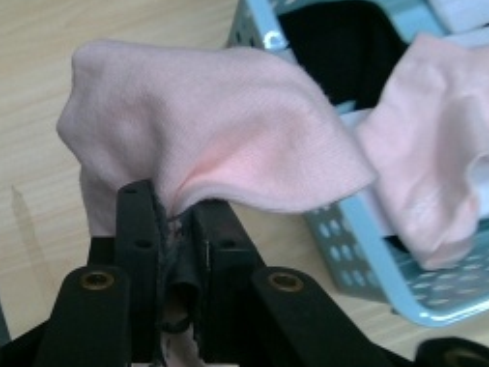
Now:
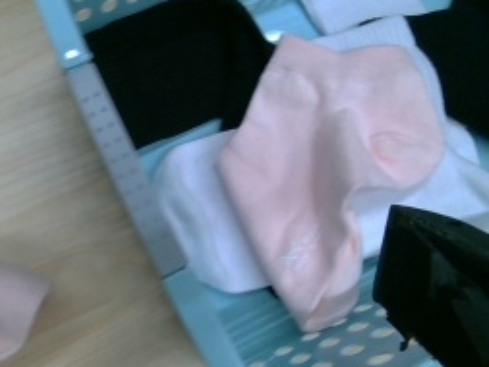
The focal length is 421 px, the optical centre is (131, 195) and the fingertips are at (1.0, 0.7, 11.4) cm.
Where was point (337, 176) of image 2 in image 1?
[462, 148]
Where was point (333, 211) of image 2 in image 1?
[456, 175]
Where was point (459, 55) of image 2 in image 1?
out of view
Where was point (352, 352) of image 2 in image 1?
[470, 278]
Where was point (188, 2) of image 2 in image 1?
[333, 5]
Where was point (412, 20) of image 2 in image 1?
out of view
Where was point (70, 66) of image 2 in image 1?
[273, 49]
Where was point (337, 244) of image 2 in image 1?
[457, 201]
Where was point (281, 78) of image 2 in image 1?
[413, 68]
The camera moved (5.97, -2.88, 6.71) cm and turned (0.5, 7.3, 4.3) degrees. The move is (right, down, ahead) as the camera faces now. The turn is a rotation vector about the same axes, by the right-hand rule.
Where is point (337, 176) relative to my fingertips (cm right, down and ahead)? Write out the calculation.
Same point in image 1: (462, 148)
Lens distortion: small
Corrected for the turn = (462, 148) rotated by (-0.5, -7.3, -4.3) degrees = (379, 135)
Disparity in x = 379 - 337 = 42 px
Pixels from centre = 379 - 131 = 248 px
Depth = (focal length * move right - pixels from centre * move ahead) / disparity = (421 * 5.97 - 248 * 6.71) / 42 = (2513.37 - 1664.08) / 42 = 849.29 / 42 = 20.2 cm
Right of the camera = (x - centre x) * depth / focal length = (337 - 131) * 20.2 / 421 = 9.9 cm
Down from the camera = (y - centre y) * depth / focal length = (176 - 195) * 20.2 / 421 = -0.9 cm
From the fingertips = (right, down, depth) - fingertips = (9.9, -0.9, 20.2) - (1.0, 0.7, 11.4) = (8.9, -1.6, 8.8) cm
Would closing now pinch that exact spot? no
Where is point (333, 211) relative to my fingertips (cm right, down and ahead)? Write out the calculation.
Same point in image 1: (456, 175)
Lens distortion: small
Corrected for the turn = (456, 175) rotated by (-0.5, -7.3, -4.3) degrees = (376, 160)
Disparity in y = 160 - 211 = -51 px
Pixels from centre = 160 - 195 = -35 px
Depth = (focal length * move down - pixels from centre * move ahead) / disparity = (421 * (-2.88) - (-35) * 6.71) / (-51) = (-1212.48 - (-234.85)) / (-51) = -977.63 / (-51) = 19.2 cm
Right of the camera = (x - centre x) * depth / focal length = (333 - 131) * 19.2 / 421 = 9.2 cm
Down from the camera = (y - centre y) * depth / focal length = (211 - 195) * 19.2 / 421 = 0.7 cm
From the fingertips = (right, down, depth) - fingertips = (9.2, 0.7, 19.2) - (1.0, 0.7, 11.4) = (8.2, 0.0, 7.8) cm
Would closing now pinch that exact spot? no
